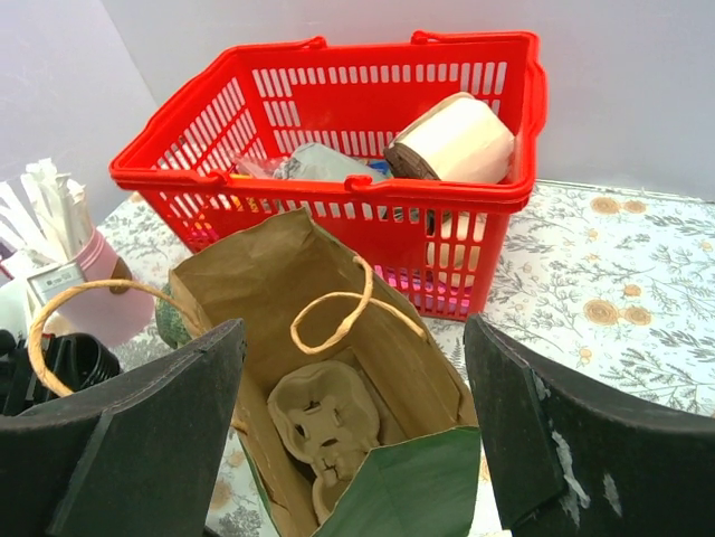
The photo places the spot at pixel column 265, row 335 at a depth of 40.9 centimetres.
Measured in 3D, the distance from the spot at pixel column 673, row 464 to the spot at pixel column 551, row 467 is 3.5 centimetres.
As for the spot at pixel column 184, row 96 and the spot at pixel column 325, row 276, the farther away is the spot at pixel column 184, row 96.
